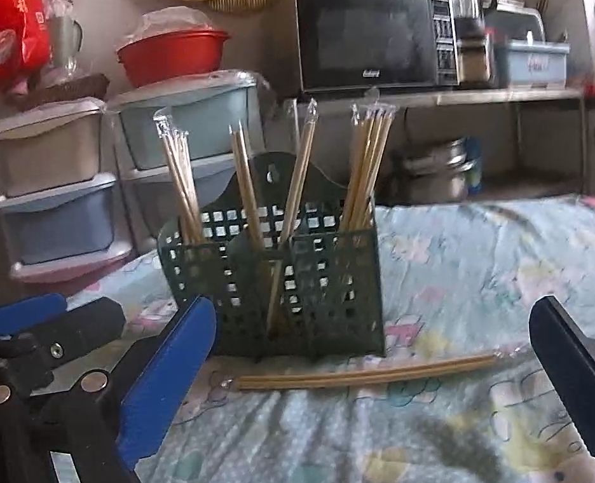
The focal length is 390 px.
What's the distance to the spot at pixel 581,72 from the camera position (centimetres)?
121.6 centimetres
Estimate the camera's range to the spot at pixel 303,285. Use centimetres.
29.3 centimetres
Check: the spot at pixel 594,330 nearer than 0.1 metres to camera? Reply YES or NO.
NO
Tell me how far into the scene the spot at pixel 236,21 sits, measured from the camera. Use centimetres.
106.7 centimetres
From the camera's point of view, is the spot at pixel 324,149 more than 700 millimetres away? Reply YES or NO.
YES
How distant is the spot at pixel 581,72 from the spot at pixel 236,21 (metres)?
1.414 metres
